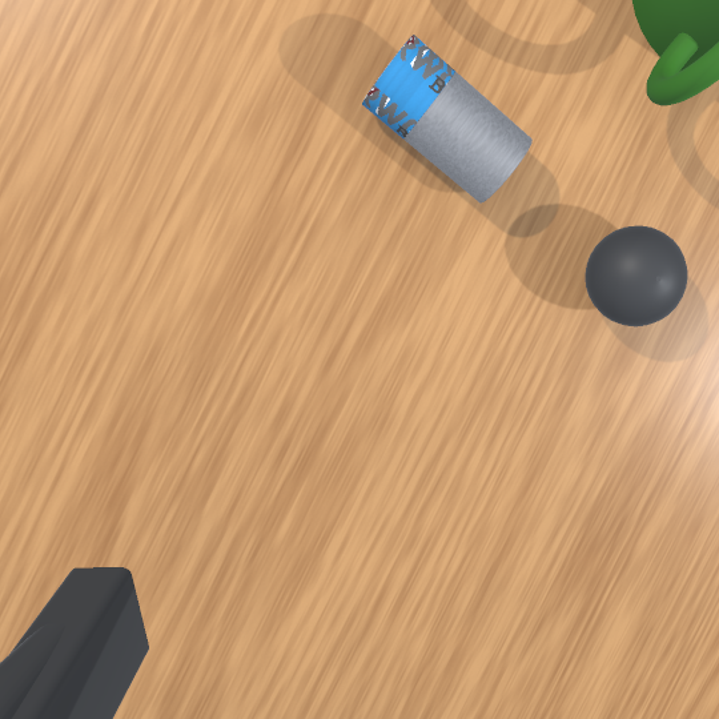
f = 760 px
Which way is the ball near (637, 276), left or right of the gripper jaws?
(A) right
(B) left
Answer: (A)
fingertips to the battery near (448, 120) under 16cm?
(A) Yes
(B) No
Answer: (B)
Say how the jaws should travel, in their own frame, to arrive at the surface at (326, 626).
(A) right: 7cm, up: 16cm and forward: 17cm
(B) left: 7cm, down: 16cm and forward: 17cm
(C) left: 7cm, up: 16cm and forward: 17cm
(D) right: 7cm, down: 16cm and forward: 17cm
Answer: (B)
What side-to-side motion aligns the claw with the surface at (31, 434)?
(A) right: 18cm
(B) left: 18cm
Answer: (B)
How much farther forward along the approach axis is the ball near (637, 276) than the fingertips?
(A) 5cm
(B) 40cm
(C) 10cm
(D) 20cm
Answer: (D)
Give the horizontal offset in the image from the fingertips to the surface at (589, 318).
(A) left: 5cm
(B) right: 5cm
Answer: (B)
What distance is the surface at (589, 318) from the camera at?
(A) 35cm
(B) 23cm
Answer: (A)
